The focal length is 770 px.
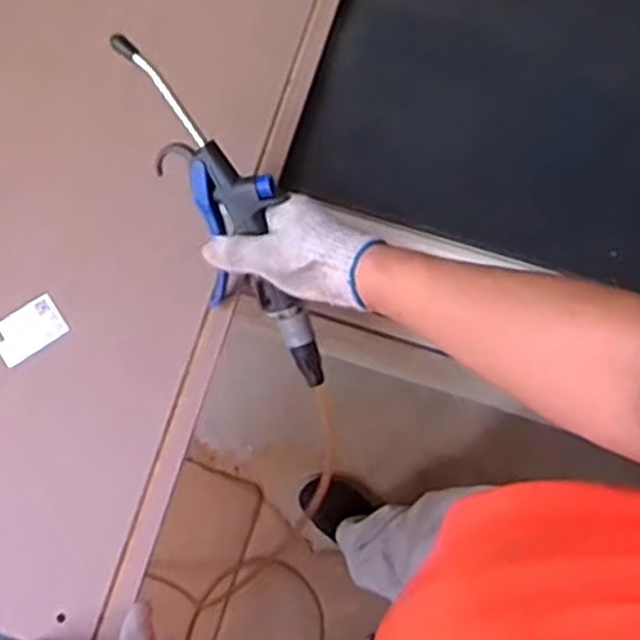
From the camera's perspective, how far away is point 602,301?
488 mm

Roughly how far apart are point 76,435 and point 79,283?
148 millimetres

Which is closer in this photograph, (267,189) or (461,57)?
(267,189)

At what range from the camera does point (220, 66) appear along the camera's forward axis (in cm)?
75.1

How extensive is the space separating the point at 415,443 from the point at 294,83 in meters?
0.947

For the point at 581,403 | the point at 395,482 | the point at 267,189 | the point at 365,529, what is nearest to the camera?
the point at 581,403

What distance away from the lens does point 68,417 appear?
731mm

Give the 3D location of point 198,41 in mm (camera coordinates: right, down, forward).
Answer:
(-120, -276, 751)

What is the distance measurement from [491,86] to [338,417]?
866mm

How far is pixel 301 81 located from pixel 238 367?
883 mm

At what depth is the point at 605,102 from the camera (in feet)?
2.545

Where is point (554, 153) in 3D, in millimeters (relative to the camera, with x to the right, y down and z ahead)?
(231, -164, 765)

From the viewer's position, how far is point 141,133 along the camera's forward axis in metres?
0.764

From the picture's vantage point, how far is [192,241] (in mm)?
791

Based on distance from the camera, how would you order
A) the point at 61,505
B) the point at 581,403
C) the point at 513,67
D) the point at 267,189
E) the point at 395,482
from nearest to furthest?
the point at 581,403 < the point at 267,189 < the point at 61,505 < the point at 513,67 < the point at 395,482

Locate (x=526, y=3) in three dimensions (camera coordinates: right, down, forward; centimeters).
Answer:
(20.9, -32.2, 78.4)

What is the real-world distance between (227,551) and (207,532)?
0.170 ft

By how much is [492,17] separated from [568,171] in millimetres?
177

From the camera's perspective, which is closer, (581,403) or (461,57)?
(581,403)

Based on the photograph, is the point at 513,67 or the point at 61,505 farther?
the point at 513,67

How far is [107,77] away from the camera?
74.8 cm

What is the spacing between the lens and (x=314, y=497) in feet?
4.881

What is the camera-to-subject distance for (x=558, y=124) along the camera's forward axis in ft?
2.520
